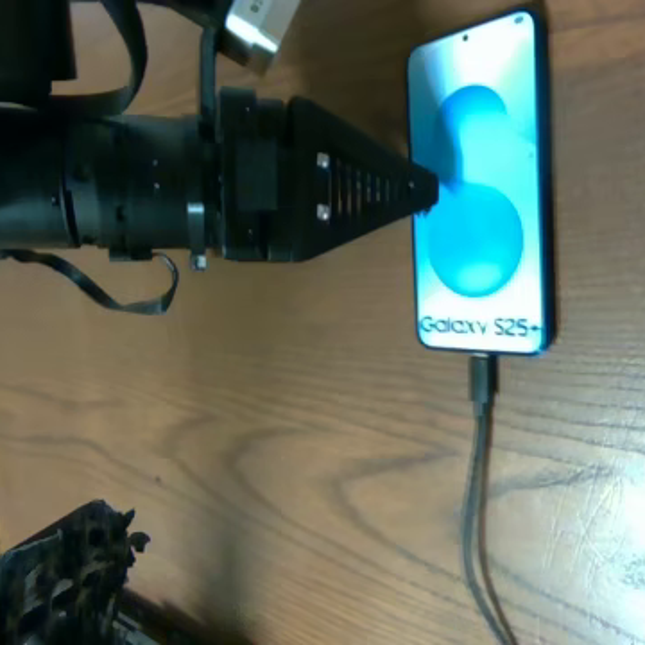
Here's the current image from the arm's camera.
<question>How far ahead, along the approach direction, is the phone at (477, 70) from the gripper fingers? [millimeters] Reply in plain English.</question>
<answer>The approach-axis offset between the TCP and the phone at (477, 70) is 225 mm.</answer>
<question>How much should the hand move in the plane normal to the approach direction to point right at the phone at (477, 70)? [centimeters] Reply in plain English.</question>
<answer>The alignment correction needed for the phone at (477, 70) in the tool frame is 3.9 cm right and 6.5 cm up.</answer>
